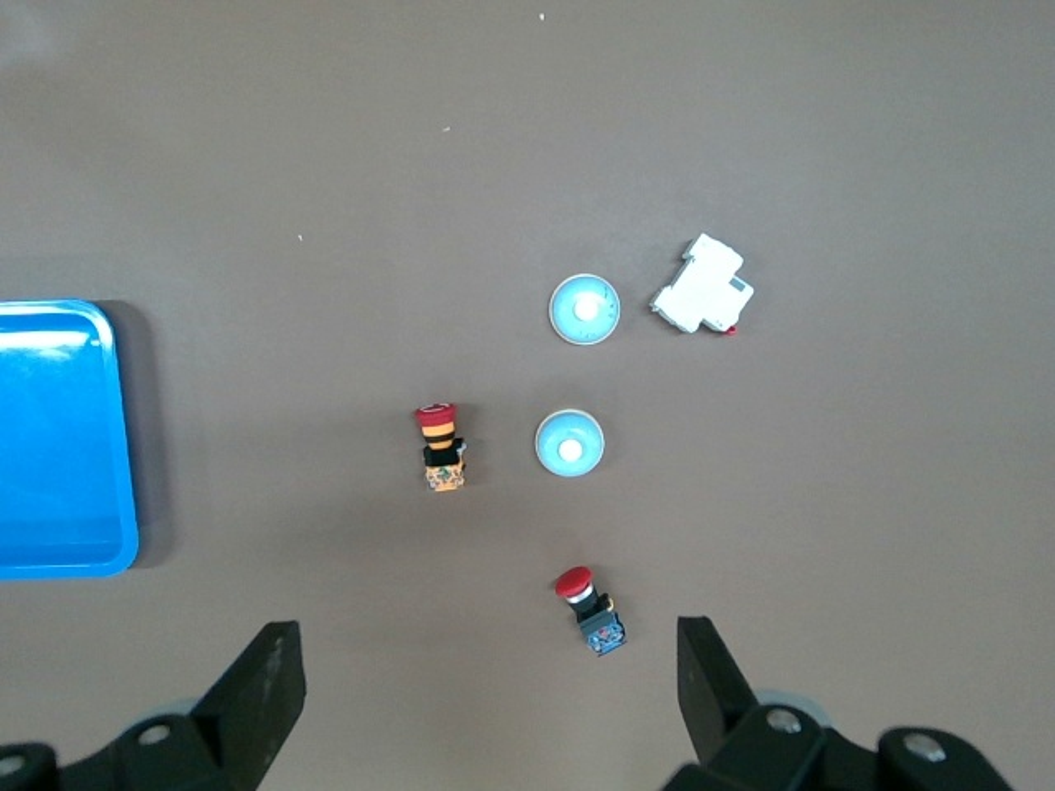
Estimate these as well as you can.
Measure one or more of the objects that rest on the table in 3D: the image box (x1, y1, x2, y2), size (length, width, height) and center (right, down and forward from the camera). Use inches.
1. blue round cup: [549, 274, 620, 344]; [2.4, 2.3, 1.2]; [2.0, -3.0, 22.6] in
2. blue round cup: [536, 409, 605, 478]; [2.3, 2.3, 1.6]; [1.5, 1.7, 23.0] in
3. small toy figurine: [556, 567, 626, 656]; [3.2, 1.5, 1.3]; [2.4, 8.0, 23.8] in

